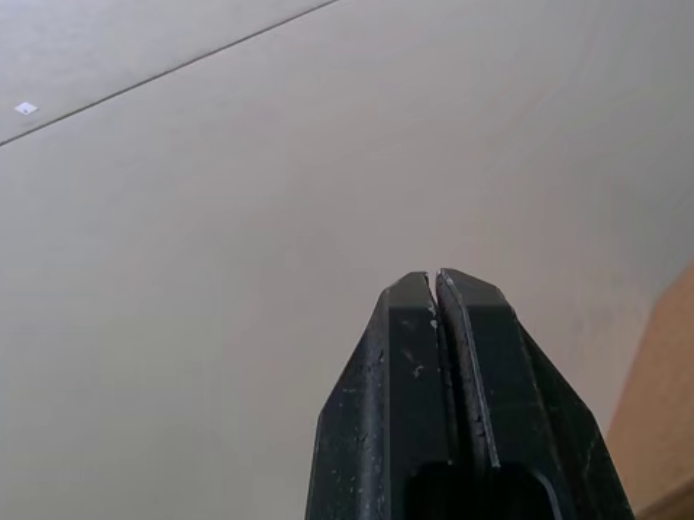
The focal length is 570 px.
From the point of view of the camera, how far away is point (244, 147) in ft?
0.649

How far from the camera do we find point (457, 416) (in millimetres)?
65

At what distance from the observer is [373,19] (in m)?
0.255

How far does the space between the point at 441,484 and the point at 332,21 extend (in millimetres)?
231

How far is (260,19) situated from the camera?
0.243 meters

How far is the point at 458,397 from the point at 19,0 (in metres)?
0.242

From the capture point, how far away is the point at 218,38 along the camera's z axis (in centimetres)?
23.2

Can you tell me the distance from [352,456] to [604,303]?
14.3 cm

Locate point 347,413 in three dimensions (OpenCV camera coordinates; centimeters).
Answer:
(0.0, 1.8, 6.7)

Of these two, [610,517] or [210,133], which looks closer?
[610,517]

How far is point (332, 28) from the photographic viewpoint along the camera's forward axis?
24.7 cm

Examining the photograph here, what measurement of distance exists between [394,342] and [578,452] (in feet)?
0.078

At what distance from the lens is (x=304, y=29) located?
0.243 meters

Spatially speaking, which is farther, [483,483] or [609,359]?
[609,359]

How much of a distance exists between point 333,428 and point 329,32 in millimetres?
214

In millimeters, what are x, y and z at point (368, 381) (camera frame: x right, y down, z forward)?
(3, 14, 68)

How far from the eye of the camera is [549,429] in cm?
6.1

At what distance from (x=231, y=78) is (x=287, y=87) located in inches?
0.85

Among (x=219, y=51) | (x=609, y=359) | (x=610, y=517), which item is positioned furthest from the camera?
(x=219, y=51)

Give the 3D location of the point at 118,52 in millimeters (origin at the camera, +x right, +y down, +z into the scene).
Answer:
(-87, -79, 217)

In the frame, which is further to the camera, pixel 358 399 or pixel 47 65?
pixel 47 65

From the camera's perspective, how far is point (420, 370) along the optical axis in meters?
0.066

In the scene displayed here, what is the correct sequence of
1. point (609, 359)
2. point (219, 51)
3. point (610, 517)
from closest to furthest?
1. point (610, 517)
2. point (609, 359)
3. point (219, 51)
